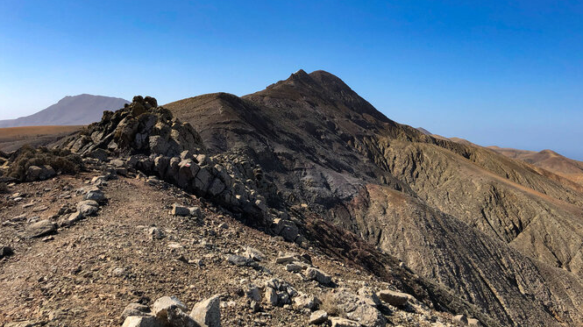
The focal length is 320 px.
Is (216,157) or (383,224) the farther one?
(383,224)

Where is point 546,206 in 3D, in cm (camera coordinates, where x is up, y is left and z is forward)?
(-677, -4018, 4969)

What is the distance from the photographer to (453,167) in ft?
212

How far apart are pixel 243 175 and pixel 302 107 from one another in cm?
6063

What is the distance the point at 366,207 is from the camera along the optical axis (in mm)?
41530

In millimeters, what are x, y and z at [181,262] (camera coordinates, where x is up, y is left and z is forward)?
(-2210, 2464, 7013)

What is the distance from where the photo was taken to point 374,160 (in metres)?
72.5

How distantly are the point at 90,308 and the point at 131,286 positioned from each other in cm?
76

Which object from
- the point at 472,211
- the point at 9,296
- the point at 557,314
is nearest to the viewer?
the point at 9,296

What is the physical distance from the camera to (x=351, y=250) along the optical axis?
60.7 ft

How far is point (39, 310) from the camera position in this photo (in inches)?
200

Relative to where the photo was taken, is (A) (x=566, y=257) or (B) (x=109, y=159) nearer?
(B) (x=109, y=159)

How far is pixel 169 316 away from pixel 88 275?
277 centimetres

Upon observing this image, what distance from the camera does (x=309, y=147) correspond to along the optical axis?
56312 millimetres

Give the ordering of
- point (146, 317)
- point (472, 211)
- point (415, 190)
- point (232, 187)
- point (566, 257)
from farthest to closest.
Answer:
point (415, 190)
point (472, 211)
point (566, 257)
point (232, 187)
point (146, 317)

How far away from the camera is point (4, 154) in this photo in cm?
1400

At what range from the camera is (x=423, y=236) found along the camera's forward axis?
34.1 meters

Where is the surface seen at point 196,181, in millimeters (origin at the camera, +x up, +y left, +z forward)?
(-742, 3997, 13301)

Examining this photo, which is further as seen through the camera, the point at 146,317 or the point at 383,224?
the point at 383,224

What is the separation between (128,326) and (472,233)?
40805mm

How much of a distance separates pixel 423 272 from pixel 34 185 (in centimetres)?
3074

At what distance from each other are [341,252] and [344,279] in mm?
7690

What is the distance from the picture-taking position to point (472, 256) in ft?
108
